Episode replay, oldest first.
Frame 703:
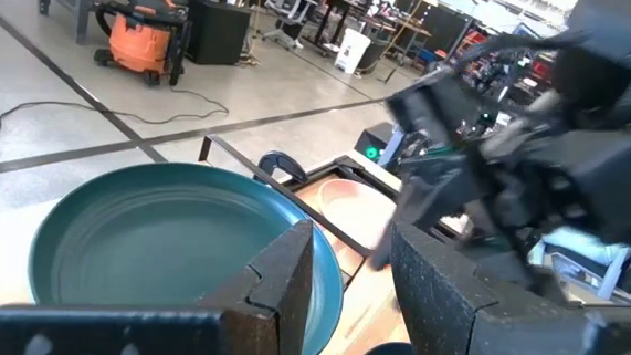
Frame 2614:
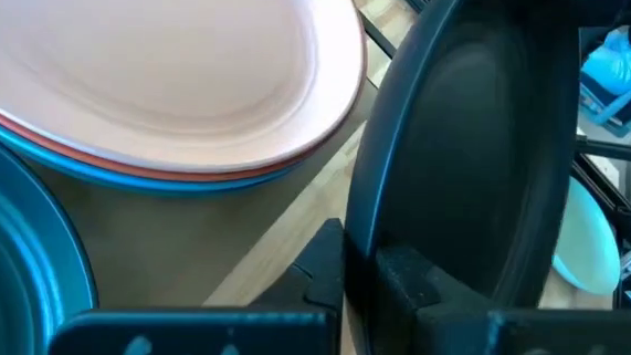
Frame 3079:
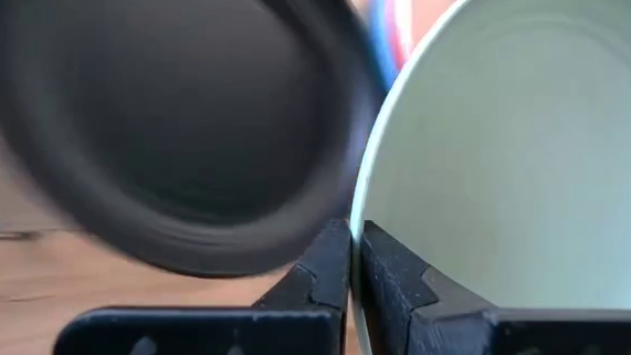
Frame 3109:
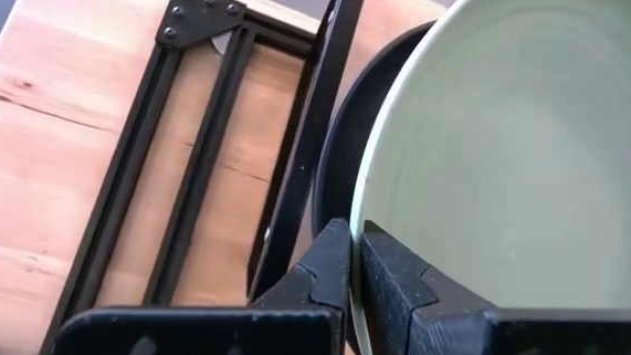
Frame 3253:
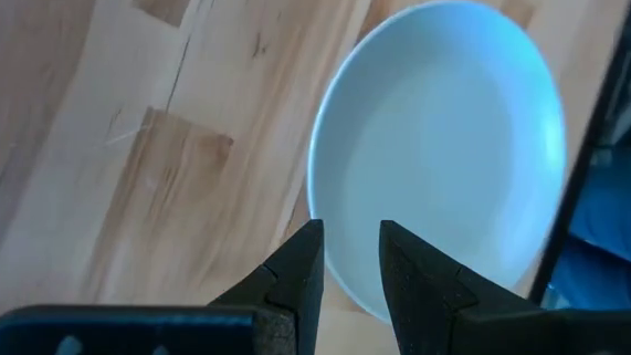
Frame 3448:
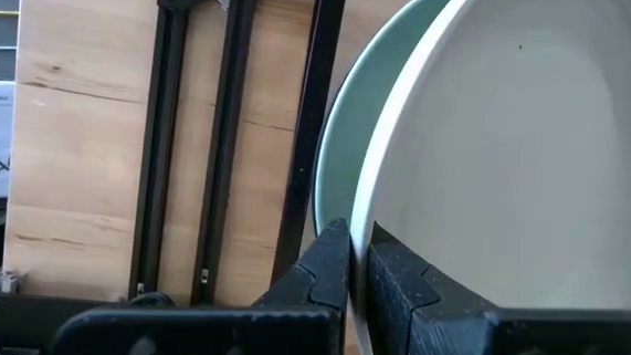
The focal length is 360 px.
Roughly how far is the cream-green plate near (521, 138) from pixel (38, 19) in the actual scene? 37.2 cm
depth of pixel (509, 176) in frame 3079 13.8 cm
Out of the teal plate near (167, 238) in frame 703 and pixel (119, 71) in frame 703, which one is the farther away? pixel (119, 71) in frame 703
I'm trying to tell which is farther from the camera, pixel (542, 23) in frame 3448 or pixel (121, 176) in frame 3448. pixel (121, 176) in frame 3448
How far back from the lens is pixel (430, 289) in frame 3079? 6.4 cm
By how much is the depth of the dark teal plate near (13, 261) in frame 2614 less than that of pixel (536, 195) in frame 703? 8.3 cm
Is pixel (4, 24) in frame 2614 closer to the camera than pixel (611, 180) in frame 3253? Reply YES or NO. YES
